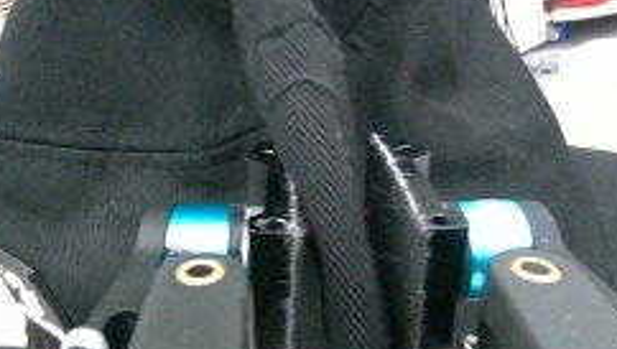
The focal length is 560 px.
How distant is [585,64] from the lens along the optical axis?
7.846 ft

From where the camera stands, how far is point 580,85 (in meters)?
2.23

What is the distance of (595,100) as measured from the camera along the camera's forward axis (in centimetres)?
207.7

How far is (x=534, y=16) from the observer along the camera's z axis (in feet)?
6.80
